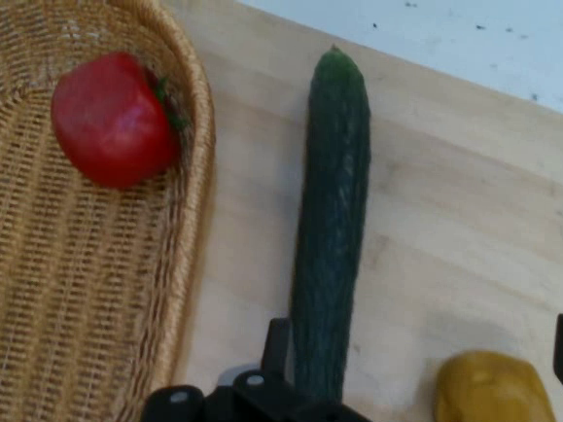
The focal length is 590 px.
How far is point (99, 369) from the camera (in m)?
0.343
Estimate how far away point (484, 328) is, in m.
0.336
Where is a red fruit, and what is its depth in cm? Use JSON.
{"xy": [113, 130], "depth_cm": 32.8}
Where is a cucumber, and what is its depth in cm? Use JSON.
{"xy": [332, 221], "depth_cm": 31.5}
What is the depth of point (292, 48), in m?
0.420
